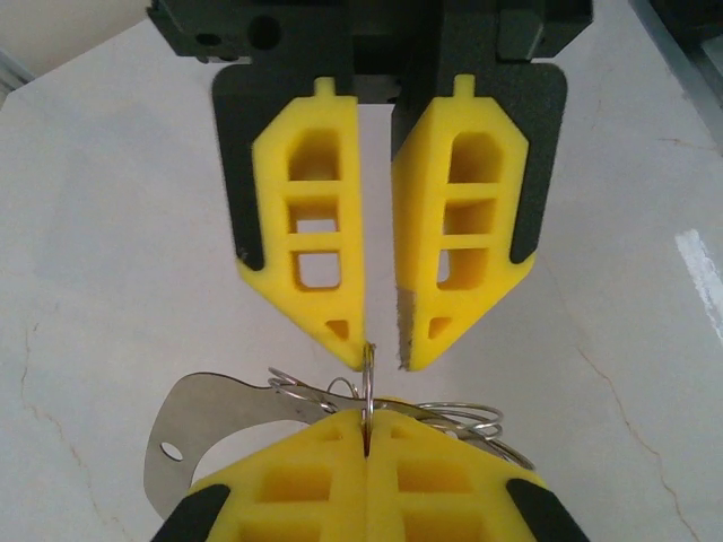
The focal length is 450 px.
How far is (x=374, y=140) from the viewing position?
0.983 feet

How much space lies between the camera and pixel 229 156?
83mm

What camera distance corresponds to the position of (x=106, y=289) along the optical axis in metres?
0.345

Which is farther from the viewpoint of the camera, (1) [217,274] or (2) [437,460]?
(1) [217,274]

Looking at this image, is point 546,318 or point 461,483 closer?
point 461,483

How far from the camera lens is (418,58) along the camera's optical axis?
0.095 meters

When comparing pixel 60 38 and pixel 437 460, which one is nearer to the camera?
pixel 437 460

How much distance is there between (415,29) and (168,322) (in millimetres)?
269

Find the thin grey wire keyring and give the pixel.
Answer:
(369, 388)

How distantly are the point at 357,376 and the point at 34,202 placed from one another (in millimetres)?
423

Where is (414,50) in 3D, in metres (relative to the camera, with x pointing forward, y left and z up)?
(0.098, -0.012, 0.049)

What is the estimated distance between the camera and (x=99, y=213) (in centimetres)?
39.5

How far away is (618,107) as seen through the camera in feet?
0.780

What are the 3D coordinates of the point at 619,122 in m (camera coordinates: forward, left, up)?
(0.234, -0.137, 0.079)

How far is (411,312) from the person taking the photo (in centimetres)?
9.9

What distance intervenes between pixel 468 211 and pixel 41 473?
33.5 cm

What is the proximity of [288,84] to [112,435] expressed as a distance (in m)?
0.282

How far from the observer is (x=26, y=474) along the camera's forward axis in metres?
0.293
